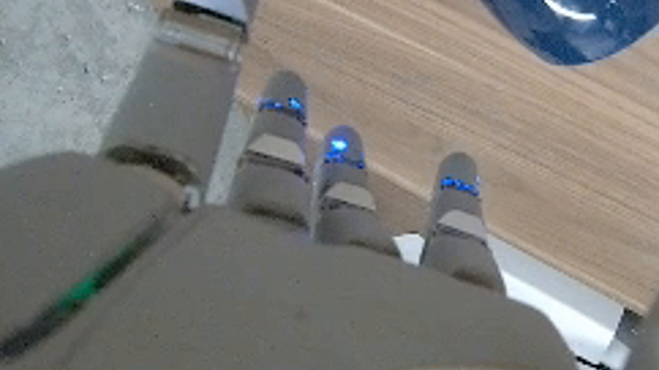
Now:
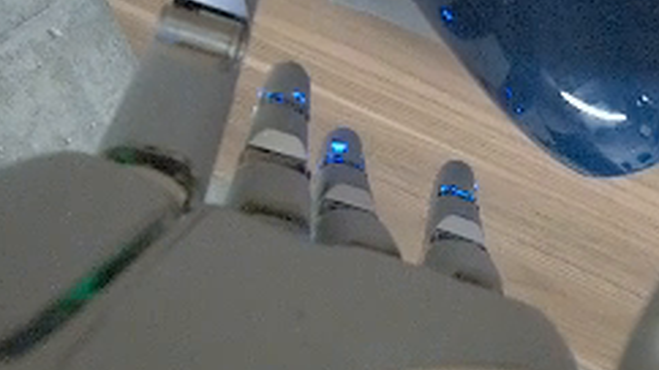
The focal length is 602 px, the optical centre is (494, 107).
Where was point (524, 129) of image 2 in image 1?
[500, 18]
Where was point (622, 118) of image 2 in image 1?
[590, 17]
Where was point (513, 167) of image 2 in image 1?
[492, 72]
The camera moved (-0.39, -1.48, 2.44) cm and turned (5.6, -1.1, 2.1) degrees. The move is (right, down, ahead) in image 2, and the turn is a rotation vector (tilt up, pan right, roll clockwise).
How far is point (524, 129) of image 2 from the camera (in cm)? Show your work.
In image 1: (500, 18)
Lens distortion: small, but non-square pixels can throw off triangulation
Depth by eye ≈ 18.8 cm
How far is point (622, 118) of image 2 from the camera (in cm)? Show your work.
In image 1: (590, 17)
Lens distortion: small, but non-square pixels can throw off triangulation
Depth by eye ≈ 17.4 cm
